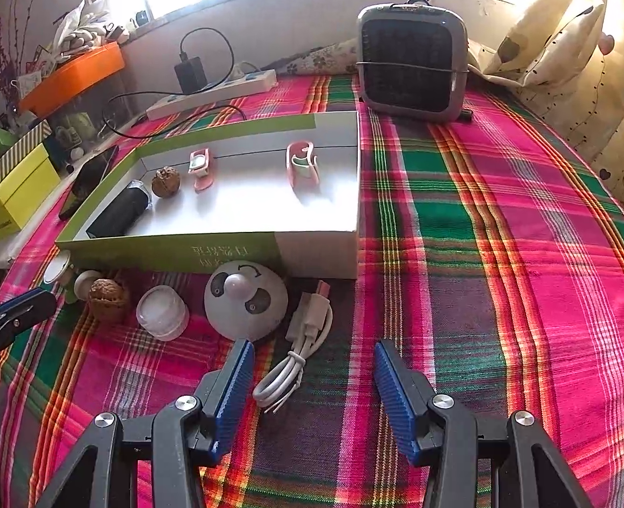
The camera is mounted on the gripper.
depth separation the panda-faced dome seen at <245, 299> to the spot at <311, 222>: 55 mm
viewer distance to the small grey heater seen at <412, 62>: 229 mm
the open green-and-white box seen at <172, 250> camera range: 152 mm
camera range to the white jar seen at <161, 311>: 133 mm
